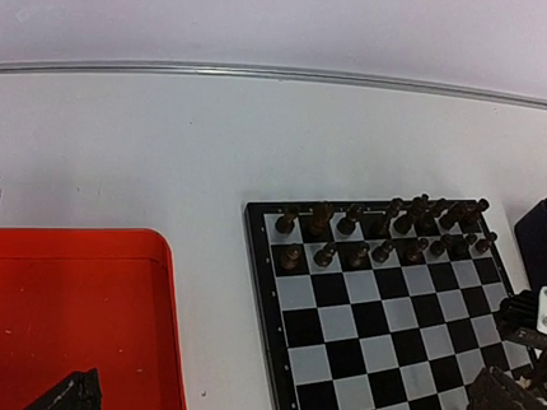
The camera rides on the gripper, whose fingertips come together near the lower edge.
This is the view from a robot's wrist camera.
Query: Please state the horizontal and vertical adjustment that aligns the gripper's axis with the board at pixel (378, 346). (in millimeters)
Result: 80 mm to the right, 192 mm down.
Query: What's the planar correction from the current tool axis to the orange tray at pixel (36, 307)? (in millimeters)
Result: 207 mm to the left, 139 mm down.
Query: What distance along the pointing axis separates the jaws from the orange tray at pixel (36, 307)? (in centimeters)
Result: 17.1 cm.
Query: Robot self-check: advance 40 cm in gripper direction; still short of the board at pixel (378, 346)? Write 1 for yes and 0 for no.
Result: 0
